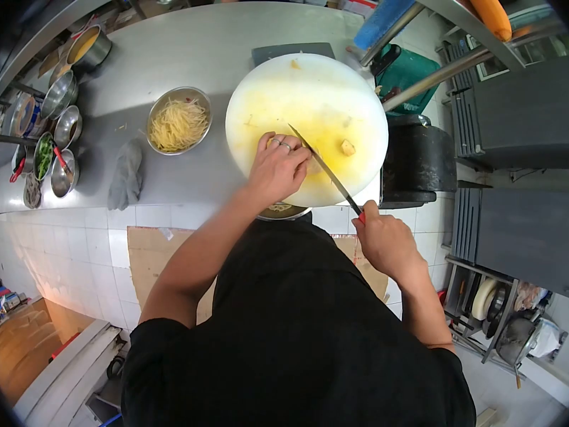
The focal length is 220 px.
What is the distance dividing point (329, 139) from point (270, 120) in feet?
0.431

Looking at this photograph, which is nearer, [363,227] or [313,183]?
[363,227]

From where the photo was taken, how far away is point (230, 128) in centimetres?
42.3

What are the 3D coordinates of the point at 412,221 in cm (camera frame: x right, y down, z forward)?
(101.4, 5.8, 152.9)

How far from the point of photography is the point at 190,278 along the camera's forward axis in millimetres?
307

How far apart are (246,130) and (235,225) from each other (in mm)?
202

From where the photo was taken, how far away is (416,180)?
2.011ft

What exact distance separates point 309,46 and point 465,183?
146.6cm

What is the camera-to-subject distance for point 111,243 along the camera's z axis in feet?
3.952

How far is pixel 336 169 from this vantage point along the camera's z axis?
1.489ft

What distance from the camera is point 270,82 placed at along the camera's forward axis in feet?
1.376

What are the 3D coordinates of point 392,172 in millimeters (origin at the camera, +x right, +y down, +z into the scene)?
(450, -174, 826)

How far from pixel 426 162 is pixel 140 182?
83.6 centimetres

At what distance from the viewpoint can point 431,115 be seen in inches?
58.80

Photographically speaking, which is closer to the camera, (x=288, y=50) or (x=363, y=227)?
(x=363, y=227)

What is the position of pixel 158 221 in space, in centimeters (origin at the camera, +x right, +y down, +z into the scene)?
(-82.1, 4.7, 126.9)

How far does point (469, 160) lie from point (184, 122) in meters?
1.927

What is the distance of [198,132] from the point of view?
0.477 meters

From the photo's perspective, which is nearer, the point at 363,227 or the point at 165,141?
the point at 363,227

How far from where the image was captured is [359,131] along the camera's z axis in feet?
1.457

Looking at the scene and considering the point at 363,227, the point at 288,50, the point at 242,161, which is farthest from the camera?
the point at 288,50

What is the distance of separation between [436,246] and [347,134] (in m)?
1.675

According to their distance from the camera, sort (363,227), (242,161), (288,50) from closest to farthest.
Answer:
(363,227) < (242,161) < (288,50)
